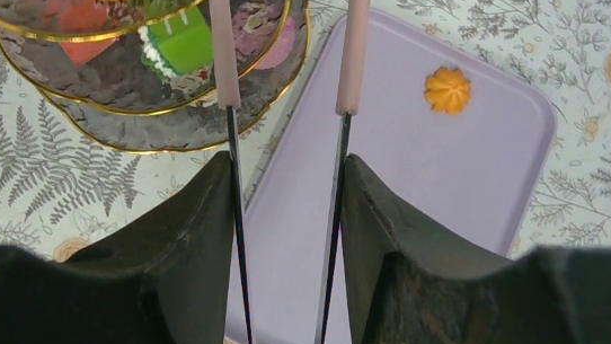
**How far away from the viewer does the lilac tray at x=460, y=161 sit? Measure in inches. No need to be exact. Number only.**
17

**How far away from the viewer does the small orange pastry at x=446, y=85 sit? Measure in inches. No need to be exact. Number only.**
17

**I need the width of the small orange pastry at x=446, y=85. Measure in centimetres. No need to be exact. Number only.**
4

